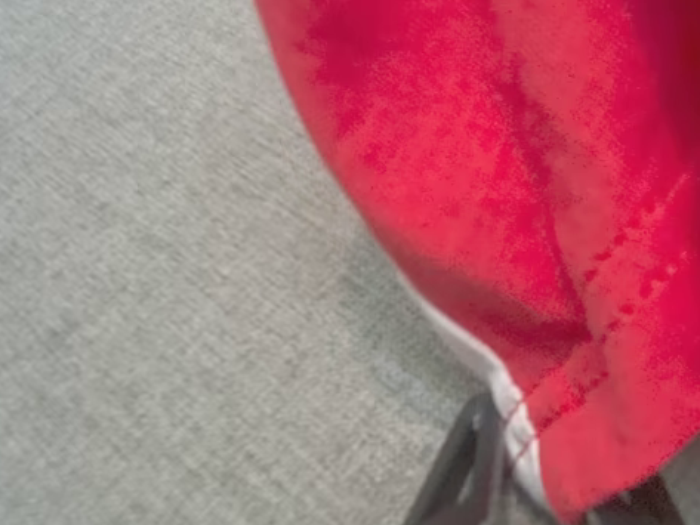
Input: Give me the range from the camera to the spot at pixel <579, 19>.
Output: Relative to the camera, the spot at pixel <579, 19> sits at a depth of 6.7cm.
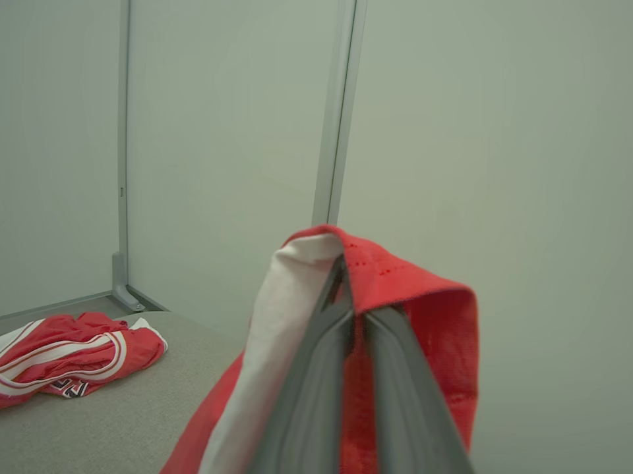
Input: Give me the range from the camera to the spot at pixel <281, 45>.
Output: Relative to the camera, the spot at pixel <281, 45> sits at a depth of 76.3cm.
